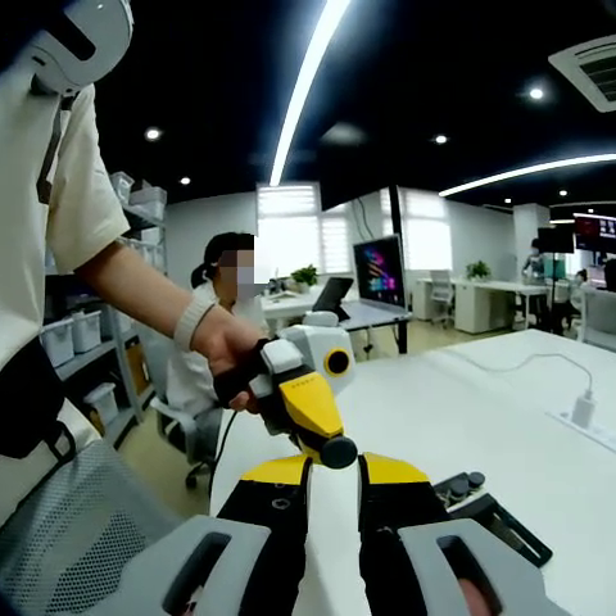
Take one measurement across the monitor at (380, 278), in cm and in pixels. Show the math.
Actual span ≈ 21.8 cm
Edge pixels: (376, 240), (383, 301)
Span in pixels = √((383 − 376)² + (301 − 240)²) = 61 px
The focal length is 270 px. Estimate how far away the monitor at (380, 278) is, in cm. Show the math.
Distance = focal length × actual span / span in pixels = 270 × 21.8 / 61 = 96.5 cm
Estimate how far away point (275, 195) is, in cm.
411.7
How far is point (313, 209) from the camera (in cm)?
430.5
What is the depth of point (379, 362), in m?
0.74
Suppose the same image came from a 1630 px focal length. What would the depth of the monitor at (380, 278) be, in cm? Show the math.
Distance = focal length × actual span / span in pixels = 1630 × 21.8 / 61 = 582.5 cm
